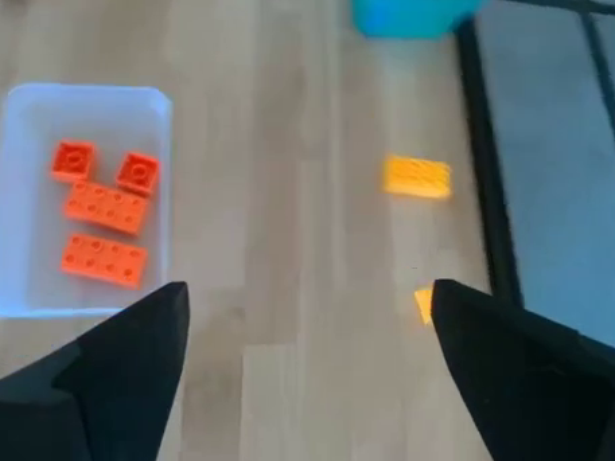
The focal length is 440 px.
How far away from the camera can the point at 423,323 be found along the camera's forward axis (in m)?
0.426

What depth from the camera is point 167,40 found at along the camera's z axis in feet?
1.478

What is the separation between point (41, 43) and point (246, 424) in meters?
0.412

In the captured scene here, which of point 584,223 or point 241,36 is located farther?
point 584,223

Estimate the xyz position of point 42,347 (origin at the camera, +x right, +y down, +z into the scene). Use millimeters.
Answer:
(-214, 95, 334)

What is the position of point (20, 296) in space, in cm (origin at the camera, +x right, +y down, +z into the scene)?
(-23.5, 5.4, 33.8)

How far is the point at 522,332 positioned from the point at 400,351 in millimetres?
349

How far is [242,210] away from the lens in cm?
41.4

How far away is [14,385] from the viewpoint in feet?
0.188

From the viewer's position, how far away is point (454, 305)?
99mm

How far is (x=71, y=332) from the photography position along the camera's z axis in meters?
0.343

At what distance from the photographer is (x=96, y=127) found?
1.273 ft

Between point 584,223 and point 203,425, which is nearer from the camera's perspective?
point 203,425

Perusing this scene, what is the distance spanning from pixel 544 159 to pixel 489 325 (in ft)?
5.431

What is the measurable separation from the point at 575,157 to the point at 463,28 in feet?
4.148

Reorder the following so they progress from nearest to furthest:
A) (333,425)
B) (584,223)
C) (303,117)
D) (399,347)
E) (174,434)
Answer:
(174,434) < (333,425) < (399,347) < (303,117) < (584,223)

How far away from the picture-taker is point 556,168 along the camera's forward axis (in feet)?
5.049

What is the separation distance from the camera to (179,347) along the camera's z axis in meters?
0.101

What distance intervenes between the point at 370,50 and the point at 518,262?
0.284 metres

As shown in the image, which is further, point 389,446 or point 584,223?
point 584,223

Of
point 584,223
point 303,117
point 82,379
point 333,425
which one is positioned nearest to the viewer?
point 82,379

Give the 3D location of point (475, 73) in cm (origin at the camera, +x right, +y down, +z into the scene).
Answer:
(19.3, -18.2, 52.6)

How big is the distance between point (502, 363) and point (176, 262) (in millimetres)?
337
